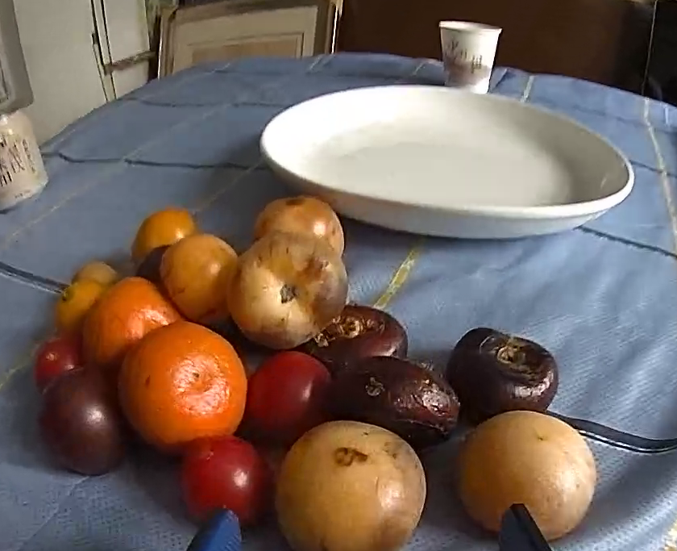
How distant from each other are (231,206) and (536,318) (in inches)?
8.17

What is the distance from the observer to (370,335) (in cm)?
19.0

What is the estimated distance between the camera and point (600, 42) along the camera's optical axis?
109.0 centimetres

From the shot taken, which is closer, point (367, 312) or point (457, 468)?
point (457, 468)

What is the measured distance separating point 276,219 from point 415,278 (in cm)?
7.6

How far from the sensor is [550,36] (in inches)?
45.20

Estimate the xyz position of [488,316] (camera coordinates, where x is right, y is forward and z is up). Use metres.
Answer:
(0.070, 0.226, -0.018)

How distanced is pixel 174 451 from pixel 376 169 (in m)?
0.259

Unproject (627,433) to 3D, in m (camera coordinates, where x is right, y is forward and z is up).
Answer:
(0.114, 0.165, -0.057)

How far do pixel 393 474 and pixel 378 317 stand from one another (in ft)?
0.273

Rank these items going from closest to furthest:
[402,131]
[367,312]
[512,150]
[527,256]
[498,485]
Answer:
1. [498,485]
2. [367,312]
3. [527,256]
4. [512,150]
5. [402,131]

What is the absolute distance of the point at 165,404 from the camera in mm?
149

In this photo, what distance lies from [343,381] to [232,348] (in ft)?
0.139

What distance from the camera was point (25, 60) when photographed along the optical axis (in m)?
1.172

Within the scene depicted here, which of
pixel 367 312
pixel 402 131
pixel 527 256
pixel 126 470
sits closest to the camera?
pixel 126 470

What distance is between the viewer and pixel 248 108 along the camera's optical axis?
53.2 centimetres

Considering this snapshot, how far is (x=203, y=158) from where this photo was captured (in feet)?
1.357

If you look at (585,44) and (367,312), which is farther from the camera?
(585,44)

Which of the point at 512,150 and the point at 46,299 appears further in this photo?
the point at 512,150

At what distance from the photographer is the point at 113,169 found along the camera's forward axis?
1.399ft

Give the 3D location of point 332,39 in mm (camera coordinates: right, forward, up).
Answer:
(-27, 1349, 699)

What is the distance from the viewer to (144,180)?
0.393 metres

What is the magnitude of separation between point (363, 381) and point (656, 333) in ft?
0.528
